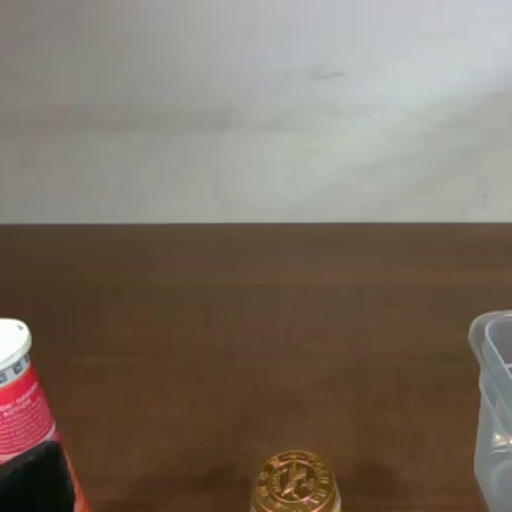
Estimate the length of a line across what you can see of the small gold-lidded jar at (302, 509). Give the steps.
True size ≈ 4.2 cm
Endpoints: (252, 509), (340, 509)
Apparent size = 340 - 252 = 88 px
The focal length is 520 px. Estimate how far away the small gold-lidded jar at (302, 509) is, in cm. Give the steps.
Distance = focal length × true size / apparent size = 520 × 4.2 / 88 = 24.8 cm
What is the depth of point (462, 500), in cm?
29.2
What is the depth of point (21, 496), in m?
0.079
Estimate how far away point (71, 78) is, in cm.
58.9
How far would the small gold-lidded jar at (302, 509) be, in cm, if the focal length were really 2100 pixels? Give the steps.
Distance = focal length × true size / apparent size = 2100 × 4.2 / 88 = 100.2 cm
